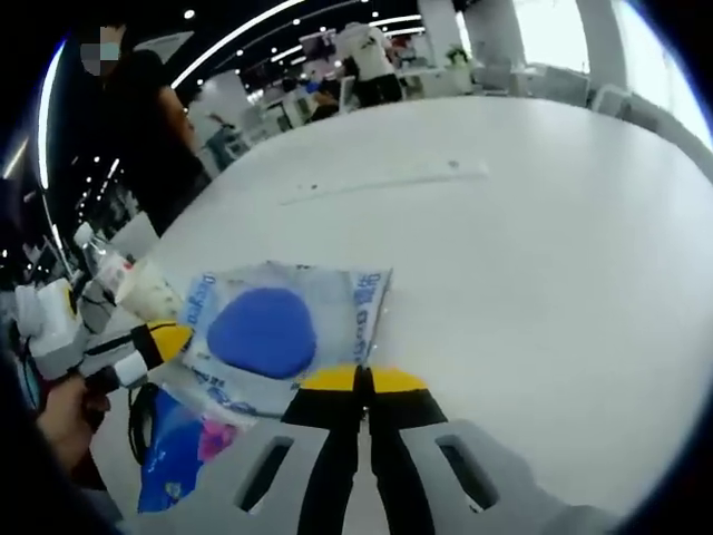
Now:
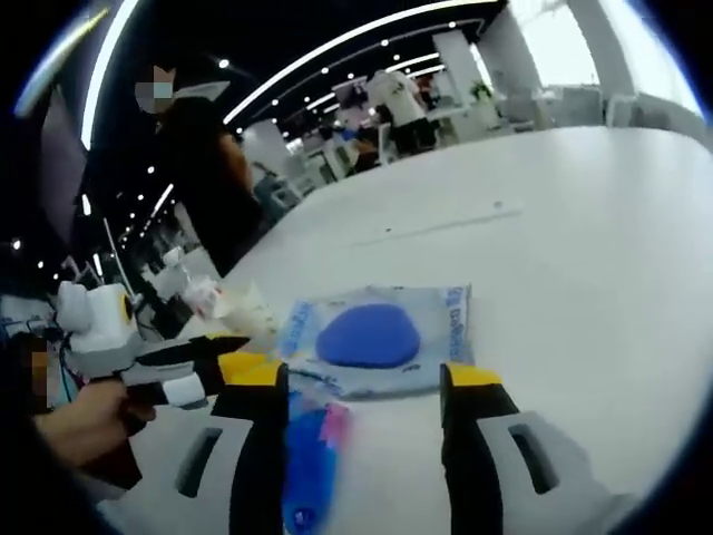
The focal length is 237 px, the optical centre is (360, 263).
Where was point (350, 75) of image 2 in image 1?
[322, 28]
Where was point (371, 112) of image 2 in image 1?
[337, 64]
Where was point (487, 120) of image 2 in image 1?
[460, 85]
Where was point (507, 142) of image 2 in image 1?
[475, 102]
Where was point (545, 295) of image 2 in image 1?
[503, 299]
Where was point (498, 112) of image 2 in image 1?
[473, 78]
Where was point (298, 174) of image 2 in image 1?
[254, 125]
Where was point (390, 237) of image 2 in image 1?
[315, 196]
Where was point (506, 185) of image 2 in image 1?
[467, 144]
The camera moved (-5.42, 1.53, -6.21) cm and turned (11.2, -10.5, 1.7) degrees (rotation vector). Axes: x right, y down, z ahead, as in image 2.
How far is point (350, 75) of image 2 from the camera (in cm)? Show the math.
Same point in image 1: (322, 28)
Lens distortion: too large to triangulate
Estimated depth ~ 422.3 cm
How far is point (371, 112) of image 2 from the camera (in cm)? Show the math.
Same point in image 1: (337, 64)
Lens distortion: too large to triangulate
Estimated depth ~ 275.3 cm
